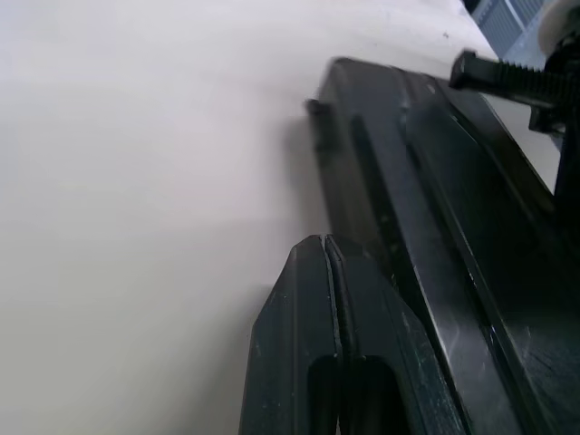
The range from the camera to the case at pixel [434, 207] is 10.5 centimetres.
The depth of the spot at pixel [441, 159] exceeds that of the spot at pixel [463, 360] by 4.5 centimetres.
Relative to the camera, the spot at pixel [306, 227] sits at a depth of 11.7 centimetres.
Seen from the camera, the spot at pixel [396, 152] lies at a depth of 11.6 centimetres.
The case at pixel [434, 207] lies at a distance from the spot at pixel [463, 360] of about 4.4 centimetres.
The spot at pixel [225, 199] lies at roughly 11.2 centimetres from the camera.
